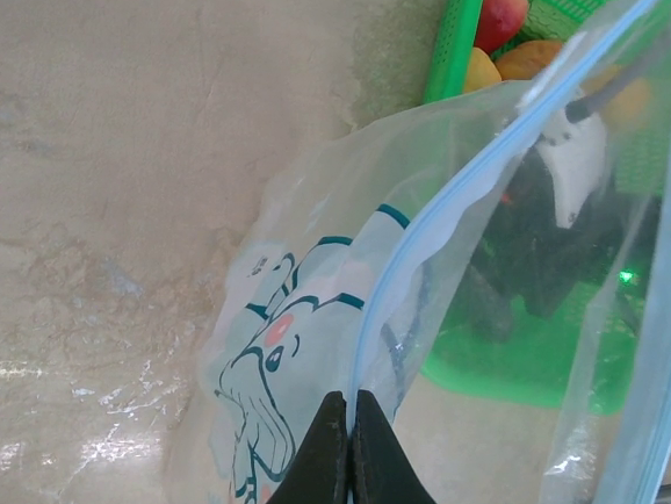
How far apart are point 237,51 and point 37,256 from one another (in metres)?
0.198

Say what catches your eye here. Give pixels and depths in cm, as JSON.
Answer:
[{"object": "food", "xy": [503, 9], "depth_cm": 35.9}]

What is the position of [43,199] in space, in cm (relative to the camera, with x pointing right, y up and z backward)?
(-18.9, 3.4, -29.3)

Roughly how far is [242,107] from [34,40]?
0.443 ft

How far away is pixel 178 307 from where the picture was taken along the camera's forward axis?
1.066 feet

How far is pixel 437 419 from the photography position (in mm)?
408

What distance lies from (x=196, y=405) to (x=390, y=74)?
306mm

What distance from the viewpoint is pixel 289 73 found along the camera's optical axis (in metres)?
0.351

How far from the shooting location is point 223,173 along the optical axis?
335mm

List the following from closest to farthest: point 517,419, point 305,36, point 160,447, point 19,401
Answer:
point 19,401, point 160,447, point 305,36, point 517,419

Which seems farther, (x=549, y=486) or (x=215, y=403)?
(x=549, y=486)

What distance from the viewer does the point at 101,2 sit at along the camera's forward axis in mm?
303

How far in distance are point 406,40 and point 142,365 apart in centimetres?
33.5

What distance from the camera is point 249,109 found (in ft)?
1.116

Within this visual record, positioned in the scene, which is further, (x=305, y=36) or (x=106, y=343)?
(x=305, y=36)

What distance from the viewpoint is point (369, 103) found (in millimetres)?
376

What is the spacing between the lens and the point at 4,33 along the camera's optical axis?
284 mm

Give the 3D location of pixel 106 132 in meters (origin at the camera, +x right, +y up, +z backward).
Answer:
(-0.155, 0.080, -0.306)
